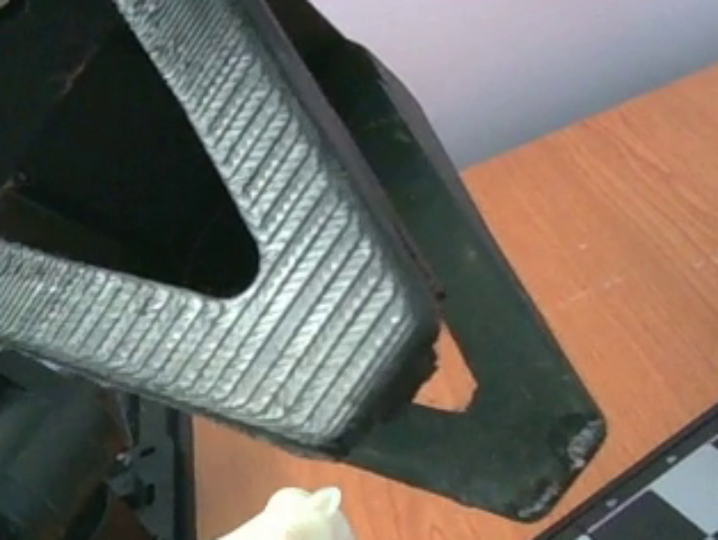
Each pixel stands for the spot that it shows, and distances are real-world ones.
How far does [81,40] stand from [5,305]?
1.32 inches

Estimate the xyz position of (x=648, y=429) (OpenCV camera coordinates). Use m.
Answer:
(0.129, 0.072, 0.418)

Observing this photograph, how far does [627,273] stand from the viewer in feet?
1.646

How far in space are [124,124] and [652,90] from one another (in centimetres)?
64.0

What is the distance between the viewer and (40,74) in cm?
9.9

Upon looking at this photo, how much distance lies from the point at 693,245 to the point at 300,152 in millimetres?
462

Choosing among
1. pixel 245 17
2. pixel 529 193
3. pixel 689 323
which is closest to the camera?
pixel 245 17

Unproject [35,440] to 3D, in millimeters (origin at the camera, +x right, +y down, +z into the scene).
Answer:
(-136, 72, 363)

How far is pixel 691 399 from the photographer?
1.387 ft

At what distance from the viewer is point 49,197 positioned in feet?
0.377

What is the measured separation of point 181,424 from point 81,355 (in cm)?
46.7

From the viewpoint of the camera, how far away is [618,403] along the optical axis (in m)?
0.436

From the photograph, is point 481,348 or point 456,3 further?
point 456,3

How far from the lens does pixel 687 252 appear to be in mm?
498

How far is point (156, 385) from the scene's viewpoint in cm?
7.7

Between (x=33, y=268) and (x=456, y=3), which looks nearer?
(x=33, y=268)

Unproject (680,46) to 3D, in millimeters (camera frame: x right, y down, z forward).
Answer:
(231, -161, 680)

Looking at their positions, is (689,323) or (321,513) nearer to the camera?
(321,513)

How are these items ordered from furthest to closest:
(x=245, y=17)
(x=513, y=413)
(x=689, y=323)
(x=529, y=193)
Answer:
(x=529, y=193) > (x=689, y=323) > (x=513, y=413) > (x=245, y=17)

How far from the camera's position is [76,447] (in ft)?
1.223

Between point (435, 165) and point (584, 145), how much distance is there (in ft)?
1.665

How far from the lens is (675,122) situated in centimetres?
59.3
